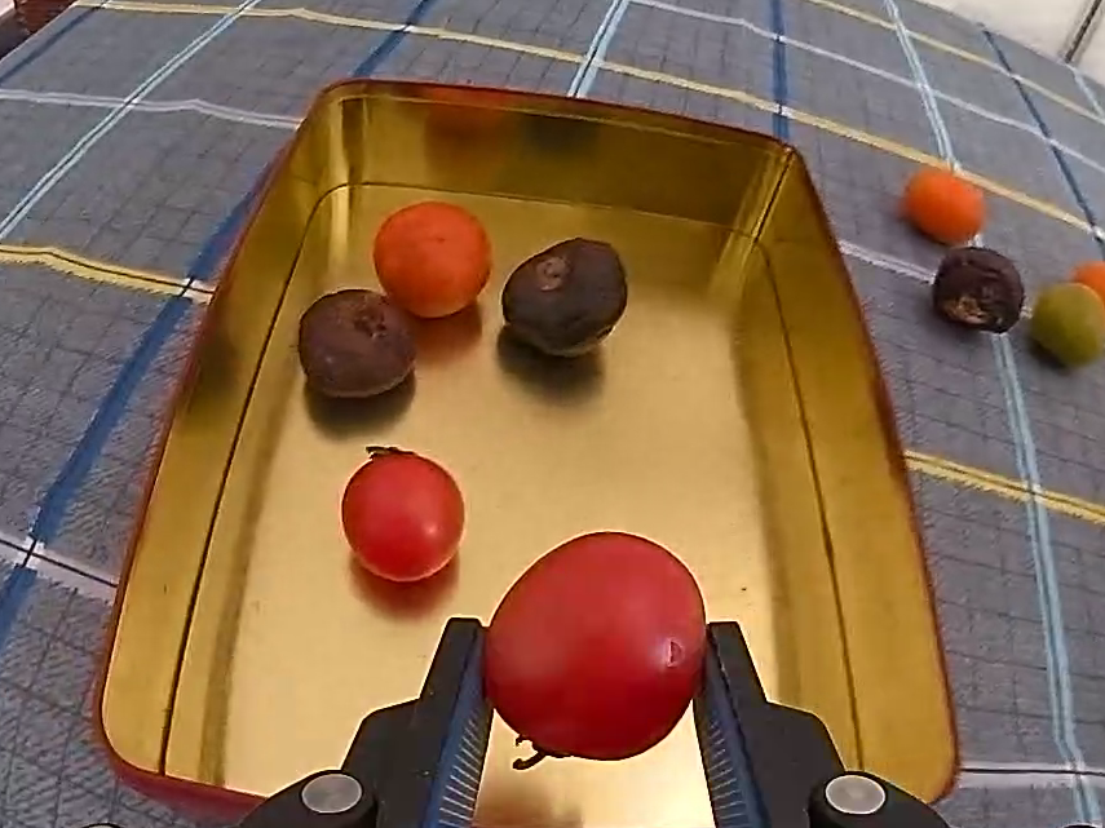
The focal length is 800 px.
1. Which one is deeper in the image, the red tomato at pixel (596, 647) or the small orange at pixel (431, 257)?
The small orange.
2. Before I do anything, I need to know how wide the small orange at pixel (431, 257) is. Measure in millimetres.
38 mm.
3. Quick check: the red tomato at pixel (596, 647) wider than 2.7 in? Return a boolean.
False
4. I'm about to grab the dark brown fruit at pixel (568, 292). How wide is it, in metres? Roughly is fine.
0.04 m.
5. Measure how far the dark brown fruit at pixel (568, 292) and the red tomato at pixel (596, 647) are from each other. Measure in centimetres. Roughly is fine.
16 cm.
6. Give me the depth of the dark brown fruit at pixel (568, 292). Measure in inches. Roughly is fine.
9 in.
